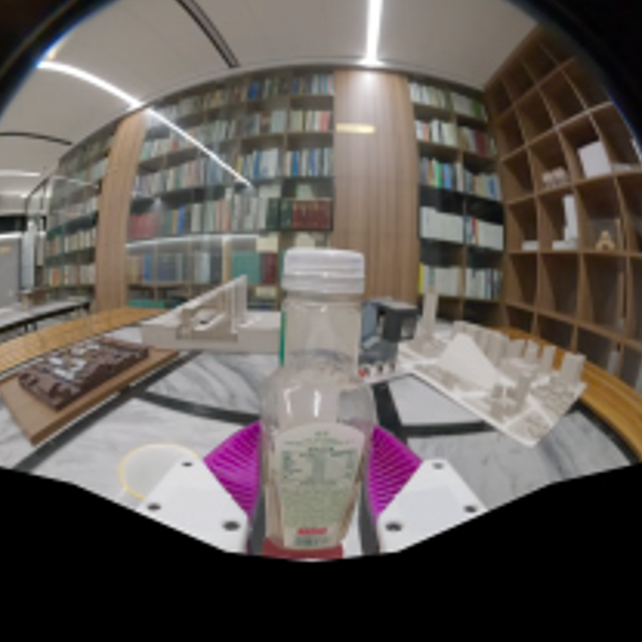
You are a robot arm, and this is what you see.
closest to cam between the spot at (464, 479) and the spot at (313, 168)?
the spot at (464, 479)

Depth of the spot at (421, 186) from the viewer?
7.0 ft

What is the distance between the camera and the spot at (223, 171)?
7.0 ft

